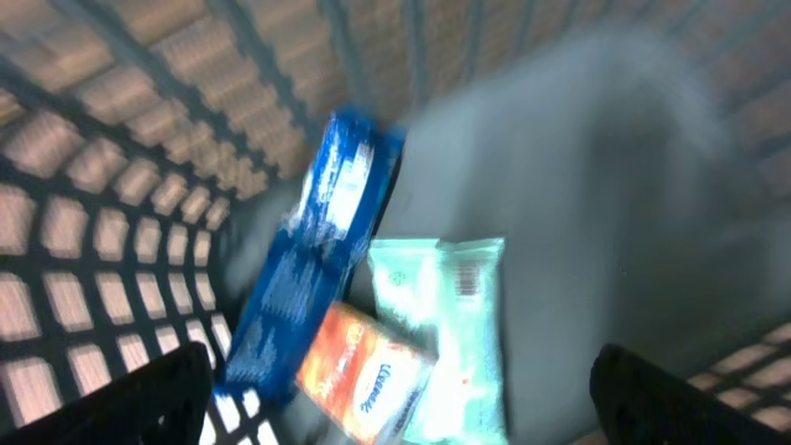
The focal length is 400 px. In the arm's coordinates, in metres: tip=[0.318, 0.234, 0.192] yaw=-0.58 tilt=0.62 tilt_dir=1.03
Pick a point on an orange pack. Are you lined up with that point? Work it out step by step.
Orange pack: at (363, 375)
Spot straight below the gripper: (403, 320)
Error right in the image ≈ -0.020 m
Error up in the image ≈ -0.028 m
Image right, in the arm's axes = (cos(yaw), sin(yaw)) = (cos(-0.58), sin(-0.58)) = (0.836, -0.548)
Image up, in the arm's axes = (-sin(yaw), cos(yaw)) = (0.548, 0.836)
Move = error right × image right + error up × image up = -0.020 × (0.836, -0.548) + (-0.028) × (0.548, 0.836) = (-0.032, -0.012) m
Goal = tip + move = (0.318, 0.234) + (-0.032, -0.012) = (0.286, 0.222) m
Distance to move = √((-0.032)² + (-0.012)²) = 0.034 m
Lined up (within 0.02 m)? 0.034 ≥ 0.02, so no
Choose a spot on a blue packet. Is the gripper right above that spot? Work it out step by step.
Blue packet: at (319, 245)
Spot straight below the gripper: (403, 320)
Error right in the image ≈ -0.055 m
Error up in the image ≈ 0.047 m
Image right, in the arm's axes = (cos(yaw), sin(yaw)) = (cos(-0.58), sin(-0.58)) = (0.836, -0.548)
Image up, in the arm's axes = (-sin(yaw), cos(yaw)) = (0.548, 0.836)
Move = error right × image right + error up × image up = -0.055 × (0.836, -0.548) + 0.047 × (0.548, 0.836) = (-0.020, 0.069) m
Goal = tip + move = (0.318, 0.234) + (-0.020, 0.069) = (0.298, 0.303) m
Distance to move = √((-0.020)² + 0.069²) = 0.072 m
Lined up (within 0.02 m)? 0.072 ≥ 0.02, so no
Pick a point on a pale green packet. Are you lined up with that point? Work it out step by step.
Pale green packet: at (435, 276)
Spot straight below the gripper: (403, 320)
Error right in the image ≈ 0.019 m
Error up in the image ≈ 0.027 m
Image right, in the arm's axes = (cos(yaw), sin(yaw)) = (cos(-0.58), sin(-0.58)) = (0.836, -0.548)
Image up, in the arm's axes = (-sin(yaw), cos(yaw)) = (0.548, 0.836)
Move = error right × image right + error up × image up = 0.019 × (0.836, -0.548) + 0.027 × (0.548, 0.836) = (0.031, 0.012) m
Goal = tip + move = (0.318, 0.234) + (0.031, 0.012) = (0.349, 0.246) m
Distance to move = √(0.031² + 0.012²) = 0.033 m
Lined up (within 0.02 m)? 0.033 ≥ 0.02, so no
